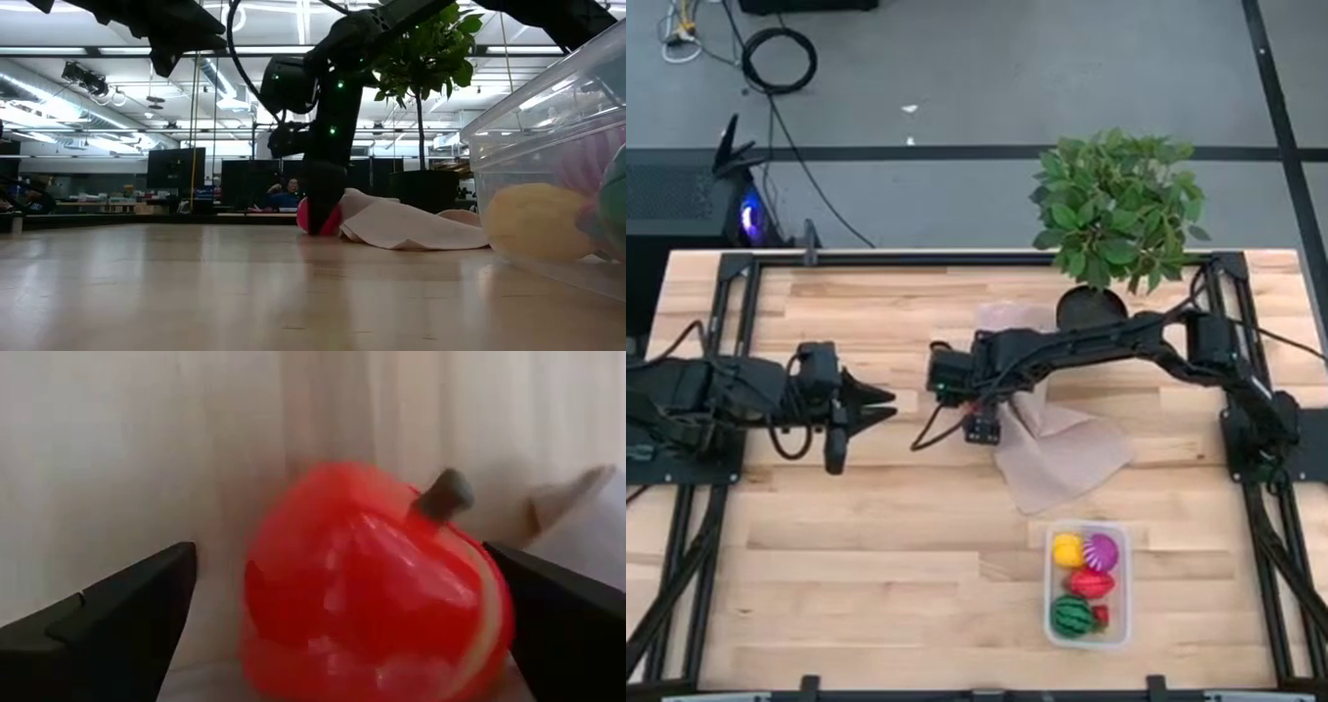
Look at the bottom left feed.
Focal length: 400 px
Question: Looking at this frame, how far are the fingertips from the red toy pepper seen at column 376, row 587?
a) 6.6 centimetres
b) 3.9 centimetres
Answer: b

